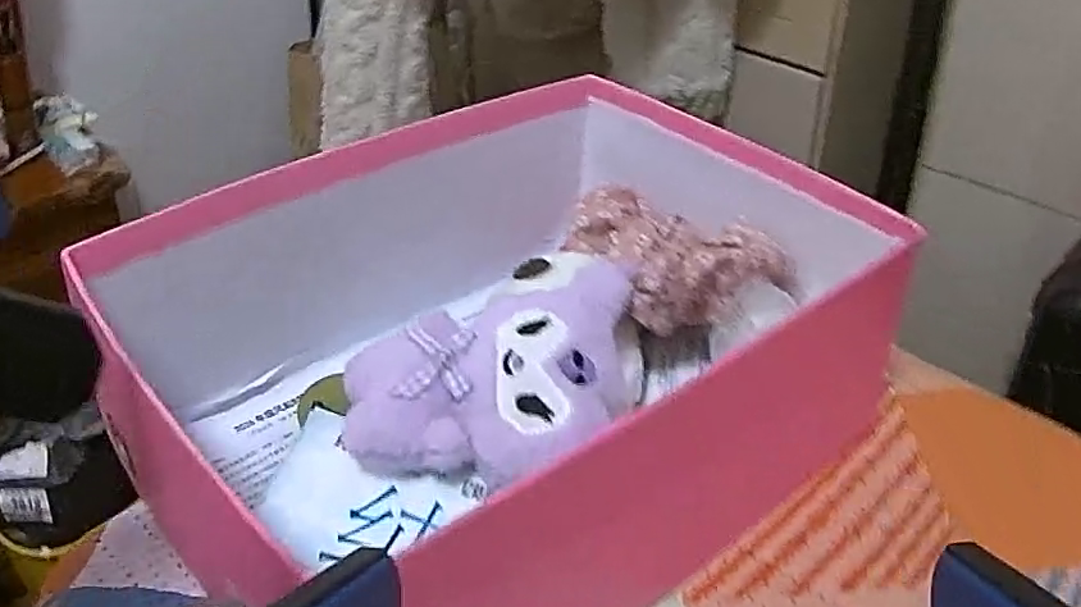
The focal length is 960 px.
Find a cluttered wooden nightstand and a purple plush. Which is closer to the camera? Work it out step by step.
Cluttered wooden nightstand: pixel (54, 211), depth ≈ 87.1 cm
Purple plush: pixel (486, 383), depth ≈ 32.4 cm
Depths: 32.4 < 87.1
Answer: purple plush
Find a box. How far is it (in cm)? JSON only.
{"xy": [550, 550], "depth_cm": 27.0}
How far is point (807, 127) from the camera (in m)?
1.277
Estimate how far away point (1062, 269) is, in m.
0.916
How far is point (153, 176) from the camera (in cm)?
133.2
